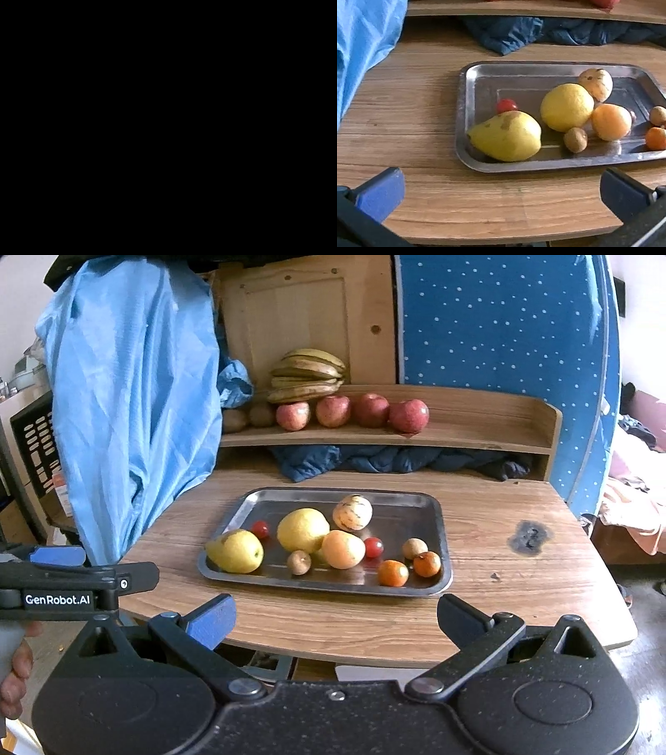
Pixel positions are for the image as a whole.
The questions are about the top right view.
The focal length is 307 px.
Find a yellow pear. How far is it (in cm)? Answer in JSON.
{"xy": [506, 135], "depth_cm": 29.5}
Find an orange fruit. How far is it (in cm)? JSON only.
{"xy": [611, 121], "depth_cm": 33.2}
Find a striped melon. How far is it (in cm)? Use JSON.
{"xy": [595, 84], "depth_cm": 38.4}
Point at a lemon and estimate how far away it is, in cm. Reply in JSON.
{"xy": [565, 106], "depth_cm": 33.6}
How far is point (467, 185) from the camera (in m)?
0.296
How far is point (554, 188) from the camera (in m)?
0.298
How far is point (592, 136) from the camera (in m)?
0.357
